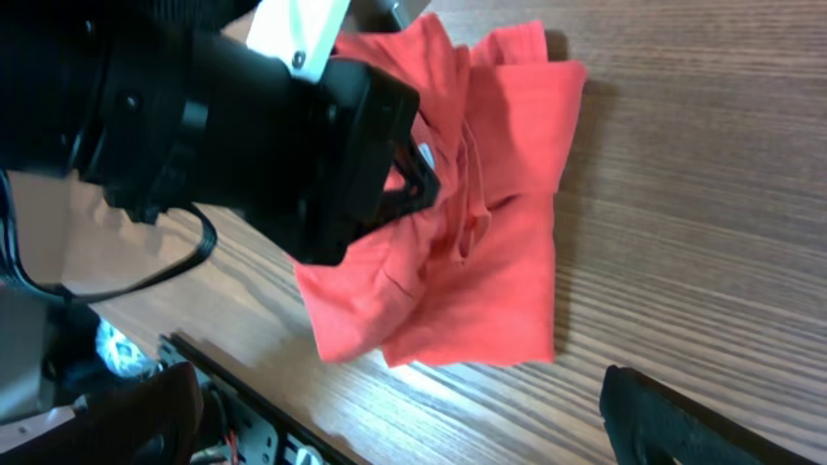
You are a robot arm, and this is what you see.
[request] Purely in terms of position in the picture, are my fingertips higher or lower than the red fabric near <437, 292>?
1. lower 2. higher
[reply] 1
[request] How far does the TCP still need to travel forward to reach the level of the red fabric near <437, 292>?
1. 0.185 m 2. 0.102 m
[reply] 1
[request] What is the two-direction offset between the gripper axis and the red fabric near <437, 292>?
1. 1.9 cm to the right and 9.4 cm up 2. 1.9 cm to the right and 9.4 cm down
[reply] 2
